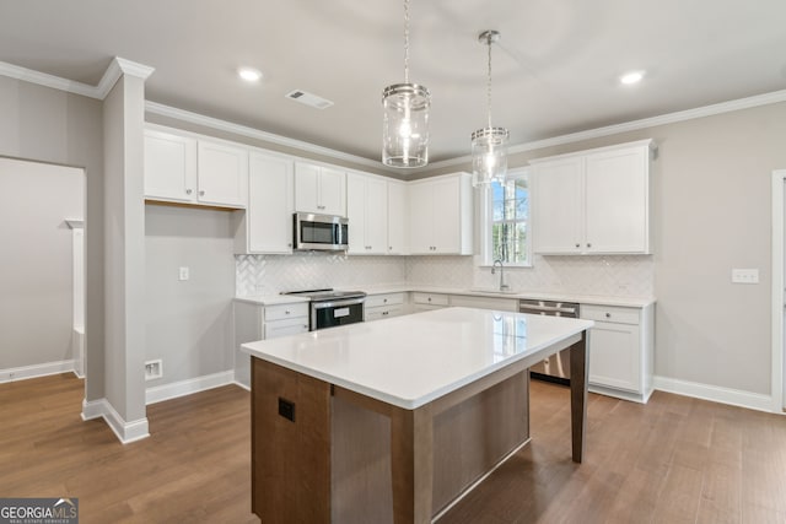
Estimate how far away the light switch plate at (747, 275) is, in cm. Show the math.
Edge pixels: (731, 276), (759, 276)
Real span ≈ 24.7 cm
Span in the image = 759 − 731 = 28 px
Focal length ≈ 390 px
Distance = focal length × real span ÷ span in the image = 390 × 24.7 ÷ 28 = 344.0 cm
